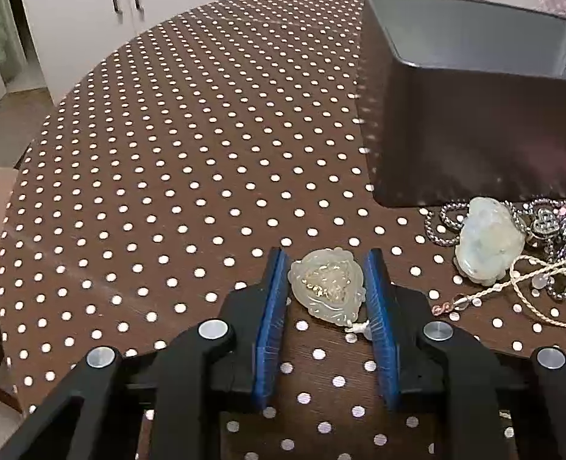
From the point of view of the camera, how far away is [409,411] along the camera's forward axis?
69 mm

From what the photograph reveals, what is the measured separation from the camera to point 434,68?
0.105 meters

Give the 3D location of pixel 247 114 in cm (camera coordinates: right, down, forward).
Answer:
(-2.1, -6.4, 20.4)

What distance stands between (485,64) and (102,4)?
3.370ft

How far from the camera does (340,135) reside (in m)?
0.189

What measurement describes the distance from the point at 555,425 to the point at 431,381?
0.091 feet

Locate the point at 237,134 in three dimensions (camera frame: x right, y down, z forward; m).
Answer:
(-0.024, -0.050, 0.193)

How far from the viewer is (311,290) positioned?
0.418ft

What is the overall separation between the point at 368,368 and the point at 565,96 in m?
0.122

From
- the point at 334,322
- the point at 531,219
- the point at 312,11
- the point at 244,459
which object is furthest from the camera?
the point at 312,11

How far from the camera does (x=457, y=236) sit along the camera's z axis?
143 mm

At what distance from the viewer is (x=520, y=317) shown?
0.118 meters

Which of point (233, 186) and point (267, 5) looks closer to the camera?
point (233, 186)

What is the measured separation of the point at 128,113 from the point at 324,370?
18.6 centimetres

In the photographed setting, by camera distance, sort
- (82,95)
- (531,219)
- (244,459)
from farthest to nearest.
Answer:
(82,95), (531,219), (244,459)

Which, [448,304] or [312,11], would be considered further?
[312,11]

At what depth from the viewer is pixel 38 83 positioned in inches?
67.01

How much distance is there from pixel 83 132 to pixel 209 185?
0.335ft

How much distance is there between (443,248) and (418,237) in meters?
0.012

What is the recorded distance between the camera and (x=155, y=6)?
0.833 meters

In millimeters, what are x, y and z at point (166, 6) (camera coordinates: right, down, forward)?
(-326, -569, 833)

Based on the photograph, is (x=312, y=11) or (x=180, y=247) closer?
(x=180, y=247)

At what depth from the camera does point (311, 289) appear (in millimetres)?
128
